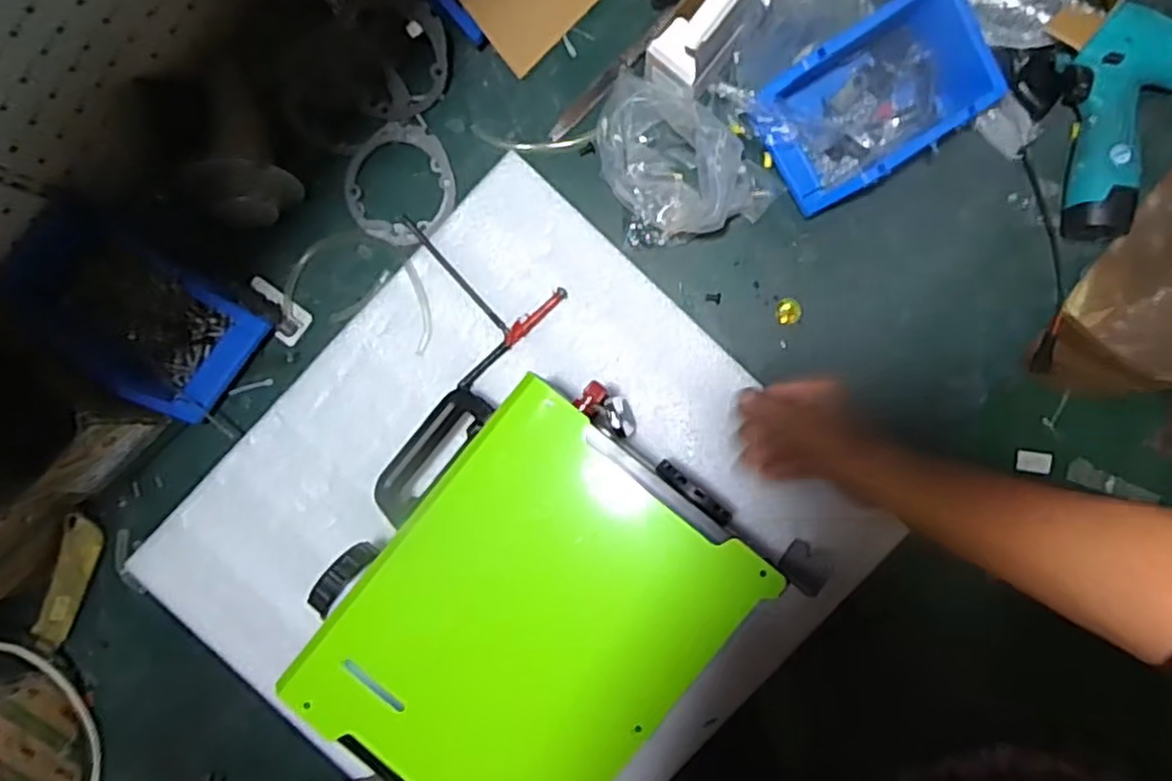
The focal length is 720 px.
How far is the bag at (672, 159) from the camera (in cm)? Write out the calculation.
Edges: (601, 174), (766, 174)
Real span ≈ 14.2 cm
Apparent span = 766 − 601 = 165 px
Distance from the camera = focal length × real span / apparent span = 720 × 14.2 / 165 = 62.0 cm
